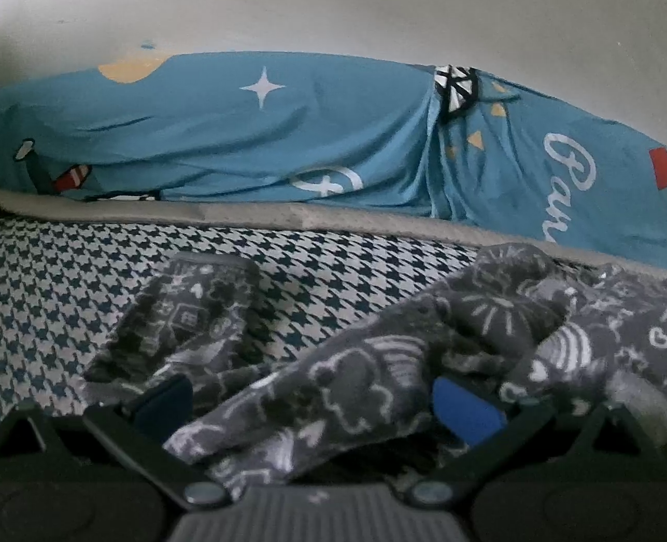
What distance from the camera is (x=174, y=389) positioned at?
0.375 ft

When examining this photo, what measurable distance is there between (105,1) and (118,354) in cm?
48.1

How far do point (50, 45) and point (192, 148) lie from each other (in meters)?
0.343

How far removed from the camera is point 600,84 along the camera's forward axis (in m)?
0.400

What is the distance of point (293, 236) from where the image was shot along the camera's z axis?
0.388m

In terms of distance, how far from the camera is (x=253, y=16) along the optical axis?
395 mm

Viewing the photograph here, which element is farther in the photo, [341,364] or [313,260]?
[313,260]

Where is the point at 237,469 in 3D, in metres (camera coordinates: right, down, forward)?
(-0.043, 0.091, 0.156)

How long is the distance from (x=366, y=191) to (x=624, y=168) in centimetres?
33.9

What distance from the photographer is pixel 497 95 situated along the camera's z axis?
1.200ft

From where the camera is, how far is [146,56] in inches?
16.53

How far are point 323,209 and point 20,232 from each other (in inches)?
14.58

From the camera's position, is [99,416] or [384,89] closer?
[99,416]

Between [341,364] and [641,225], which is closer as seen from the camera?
[341,364]

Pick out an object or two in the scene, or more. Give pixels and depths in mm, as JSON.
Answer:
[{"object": "houndstooth bed cover", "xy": [25, 304], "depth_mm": 277}]

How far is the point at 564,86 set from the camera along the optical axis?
41.3cm

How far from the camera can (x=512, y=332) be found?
19.7 centimetres

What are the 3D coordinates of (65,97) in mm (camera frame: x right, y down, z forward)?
(-342, -230, 372)
